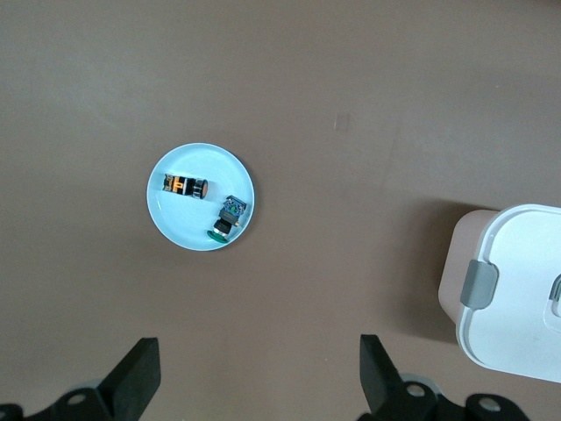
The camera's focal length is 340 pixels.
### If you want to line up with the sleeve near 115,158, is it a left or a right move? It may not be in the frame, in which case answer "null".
null

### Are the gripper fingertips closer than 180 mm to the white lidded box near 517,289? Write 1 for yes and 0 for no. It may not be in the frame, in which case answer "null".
0

